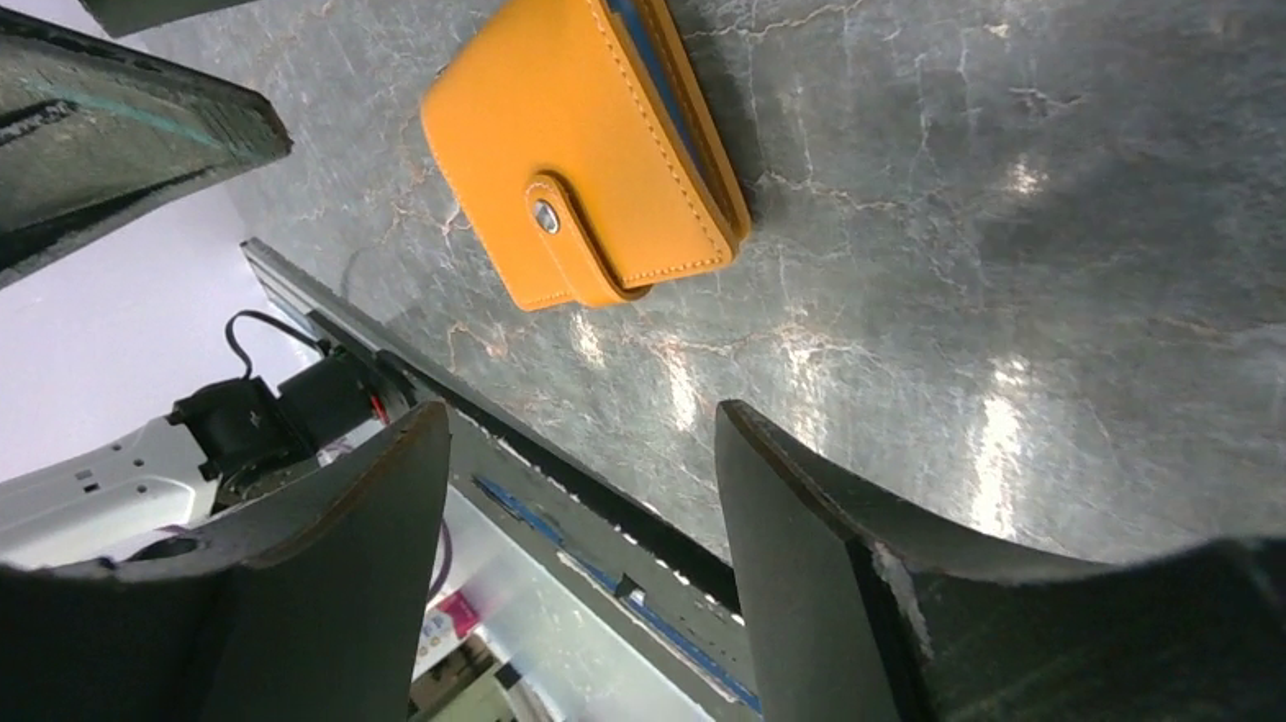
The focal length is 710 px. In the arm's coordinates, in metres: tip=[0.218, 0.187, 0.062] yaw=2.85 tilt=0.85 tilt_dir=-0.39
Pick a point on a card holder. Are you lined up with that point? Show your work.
Card holder: pixel (579, 156)
Going straight down, the gripper lands at: (752, 291)
Gap right in the picture ≈ -0.043 m
Gap up in the picture ≈ 0.027 m
Picture right, in the arm's axes = (cos(yaw), sin(yaw)) = (cos(2.85), sin(2.85)) = (-0.958, 0.287)
Picture up, in the arm's axes = (-sin(yaw), cos(yaw)) = (-0.287, -0.958)
Move = gap right × picture right + gap up × picture up = -0.043 × (-0.958, 0.287) + 0.027 × (-0.287, -0.958) = (0.033, -0.038) m
Goal = tip + move = (0.218, 0.187) + (0.033, -0.038) = (0.251, 0.149) m
Distance to move = √(0.033² + (-0.038)²) = 0.050 m
Lined up (within 0.02 m)? 0.050 ≥ 0.02, so no
